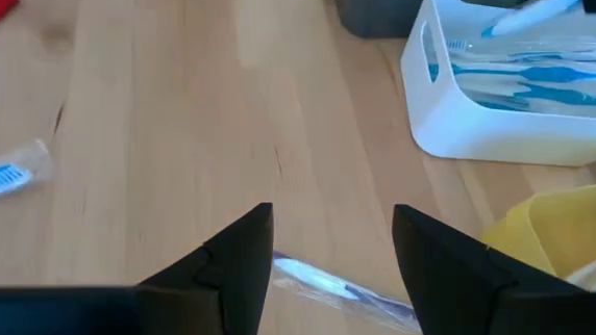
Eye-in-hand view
which is deeper the spot at (367, 150) or the wrapped toothbrush at (331, 286)
Answer in a sentence.
Answer: Of the spot at (367, 150) and the wrapped toothbrush at (331, 286), the camera is farther from the spot at (367, 150).
which is deeper the spot at (241, 54) or the spot at (417, 241)
Answer in a sentence.
Answer: Of the spot at (241, 54) and the spot at (417, 241), the camera is farther from the spot at (241, 54).
Estimate the true distance between the wrapped toothbrush at (331, 286) and the spot at (241, 54). Answer in a sentence.
Answer: The vector from the wrapped toothbrush at (331, 286) to the spot at (241, 54) has a length of 21.6 cm.
what is distance of the spot at (362, 129) to the camera
Answer in a sentence.
Answer: The camera is separated from the spot at (362, 129) by 29.3 cm.
i need the depth for the spot at (118, 102)
Answer in a sentence.
Answer: The z-distance from the camera to the spot at (118, 102) is 27.5 cm.
What's the distance to the spot at (388, 5) from the camera position? Answer in a sentence.
Answer: The spot at (388, 5) has a depth from the camera of 30.8 cm.
Is the spot at (517, 6) out past 20 cm from the camera?
Answer: yes
